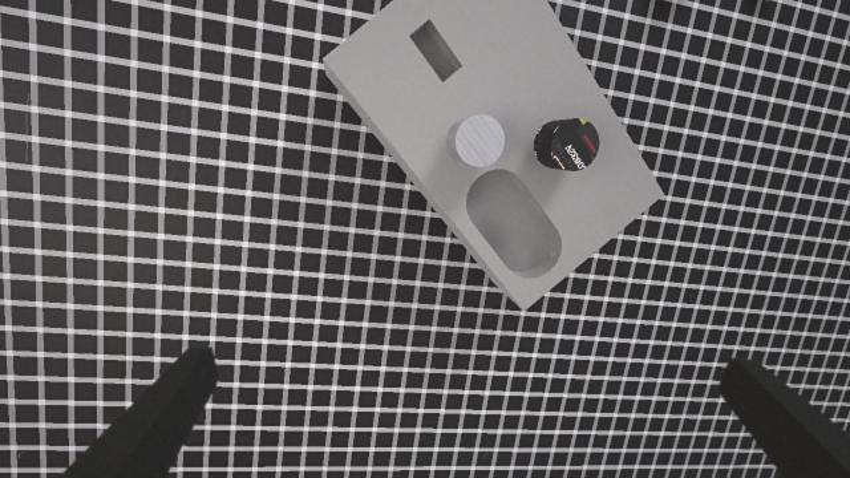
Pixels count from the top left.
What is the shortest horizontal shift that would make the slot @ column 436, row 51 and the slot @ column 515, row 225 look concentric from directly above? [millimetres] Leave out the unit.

124

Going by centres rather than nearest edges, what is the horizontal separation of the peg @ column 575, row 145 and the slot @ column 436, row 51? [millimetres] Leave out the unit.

100

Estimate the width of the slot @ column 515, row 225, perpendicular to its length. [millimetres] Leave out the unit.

44

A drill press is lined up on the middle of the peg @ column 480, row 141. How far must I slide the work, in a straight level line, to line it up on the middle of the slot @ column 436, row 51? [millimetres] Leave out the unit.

58

